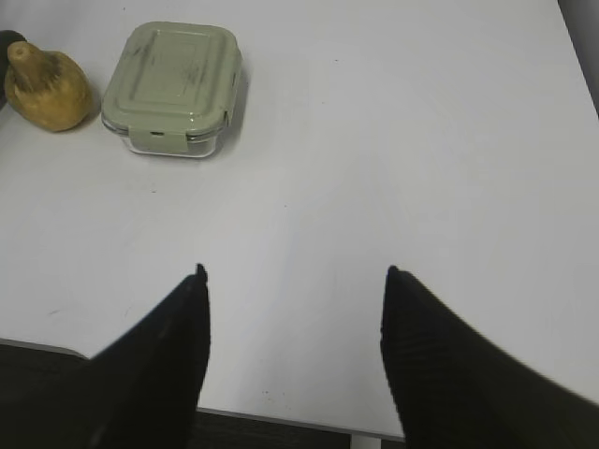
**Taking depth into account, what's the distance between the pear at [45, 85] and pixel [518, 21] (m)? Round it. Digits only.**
0.54

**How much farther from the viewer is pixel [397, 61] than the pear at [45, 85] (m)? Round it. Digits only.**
0.14

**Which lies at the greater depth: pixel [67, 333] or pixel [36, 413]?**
pixel [67, 333]

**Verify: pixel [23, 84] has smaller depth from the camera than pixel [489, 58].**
Yes.

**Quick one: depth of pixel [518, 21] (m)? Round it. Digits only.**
0.58

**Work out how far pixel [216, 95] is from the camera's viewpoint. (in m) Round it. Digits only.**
0.39

